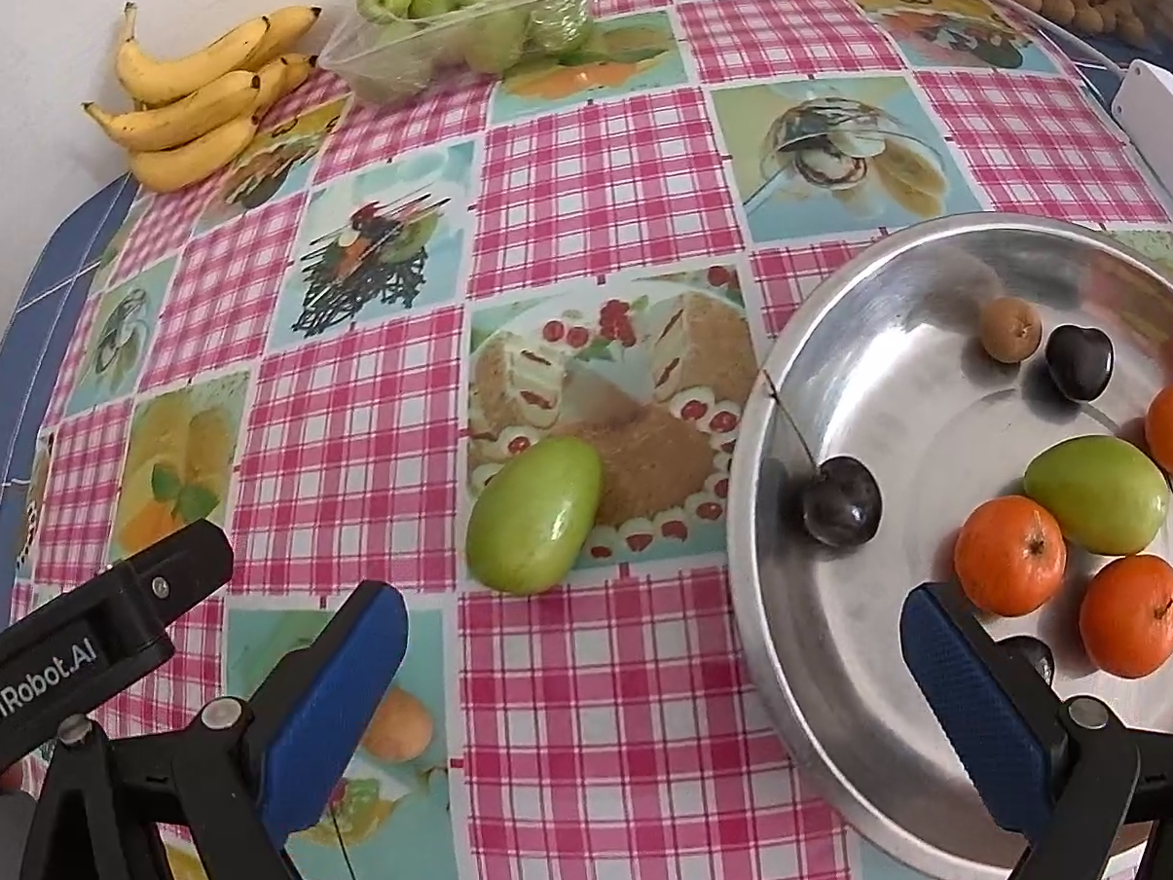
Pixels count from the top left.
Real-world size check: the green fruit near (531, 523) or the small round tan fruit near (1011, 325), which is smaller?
The small round tan fruit
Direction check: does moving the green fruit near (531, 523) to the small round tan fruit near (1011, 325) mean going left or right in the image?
Right
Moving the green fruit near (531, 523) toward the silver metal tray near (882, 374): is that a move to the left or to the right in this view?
Right
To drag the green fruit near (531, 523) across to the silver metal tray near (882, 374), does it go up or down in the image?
Up
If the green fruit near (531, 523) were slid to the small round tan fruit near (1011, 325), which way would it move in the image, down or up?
Up
